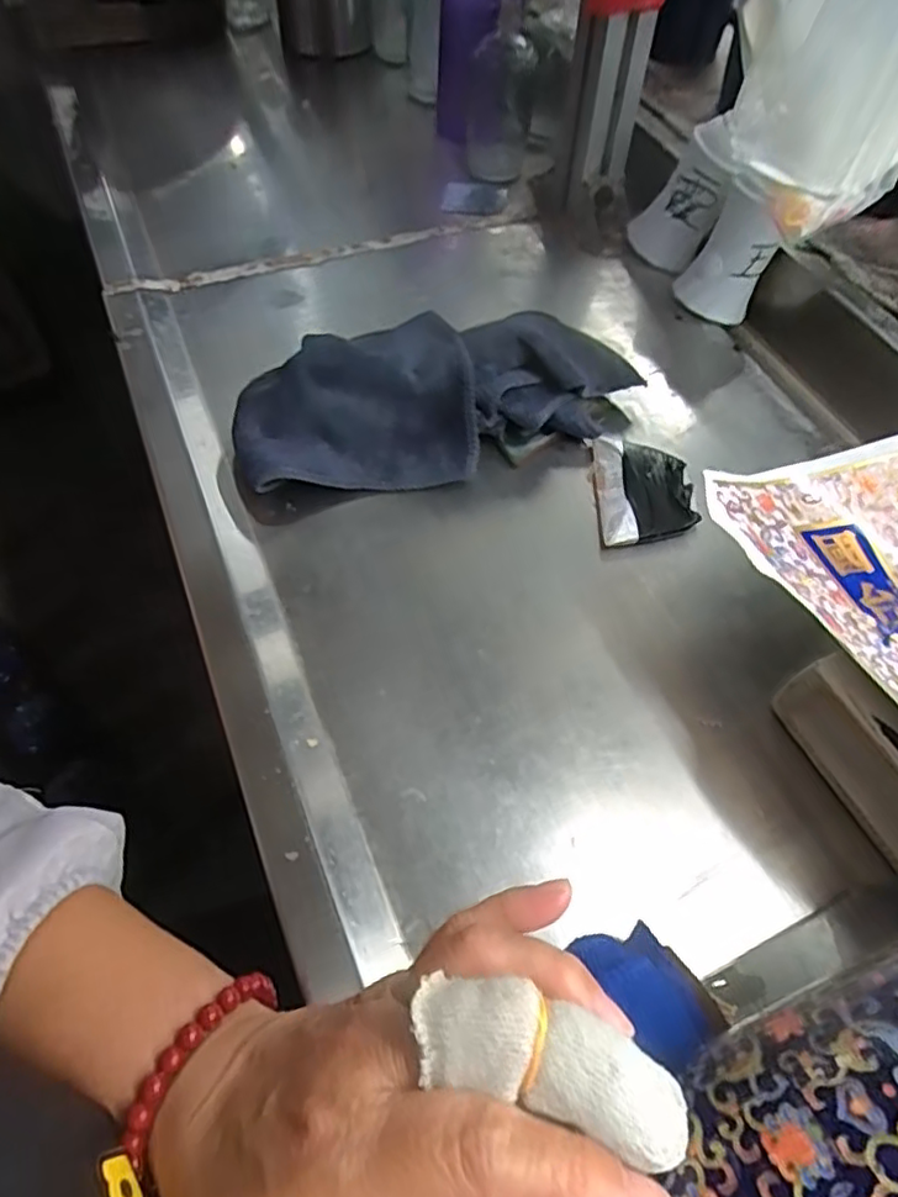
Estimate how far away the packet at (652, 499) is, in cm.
43.1
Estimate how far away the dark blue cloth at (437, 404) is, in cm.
43.1
